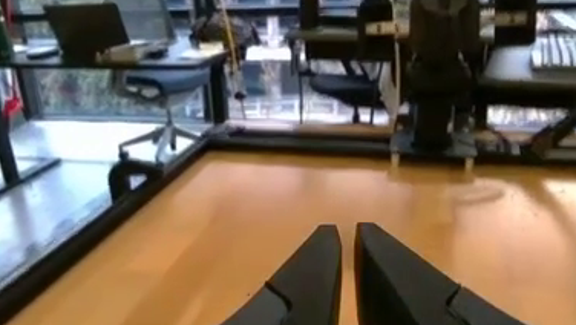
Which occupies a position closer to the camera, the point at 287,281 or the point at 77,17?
the point at 287,281

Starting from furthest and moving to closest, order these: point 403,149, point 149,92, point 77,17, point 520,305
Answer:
point 149,92, point 77,17, point 403,149, point 520,305

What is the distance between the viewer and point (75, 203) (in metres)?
2.780

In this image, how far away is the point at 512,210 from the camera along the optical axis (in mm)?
593

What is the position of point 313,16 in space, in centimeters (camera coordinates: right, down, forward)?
(5.9, -33.8, 114.6)

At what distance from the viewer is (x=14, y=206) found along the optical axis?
2.775 meters

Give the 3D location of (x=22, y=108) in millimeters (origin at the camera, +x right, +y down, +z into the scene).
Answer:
(-2067, -424, 3913)

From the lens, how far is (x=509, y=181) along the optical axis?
2.220ft

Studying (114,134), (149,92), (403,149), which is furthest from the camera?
(114,134)

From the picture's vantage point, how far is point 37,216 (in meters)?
2.636

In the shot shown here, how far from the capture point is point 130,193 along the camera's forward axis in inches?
25.44

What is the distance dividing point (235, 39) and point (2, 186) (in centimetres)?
169.8

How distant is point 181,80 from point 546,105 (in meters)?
2.050

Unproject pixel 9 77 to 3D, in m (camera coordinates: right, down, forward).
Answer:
(-2.084, -0.639, 3.769)

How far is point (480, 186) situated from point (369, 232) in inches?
24.26

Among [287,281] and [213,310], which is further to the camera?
[213,310]

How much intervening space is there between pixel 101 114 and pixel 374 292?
395.8cm

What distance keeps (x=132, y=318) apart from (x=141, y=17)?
2.444 metres

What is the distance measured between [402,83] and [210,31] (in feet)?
6.310

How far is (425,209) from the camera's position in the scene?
1.993 feet

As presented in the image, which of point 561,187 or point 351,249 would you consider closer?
point 351,249

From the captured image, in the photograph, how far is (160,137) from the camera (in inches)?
125.82

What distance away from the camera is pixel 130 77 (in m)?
2.870
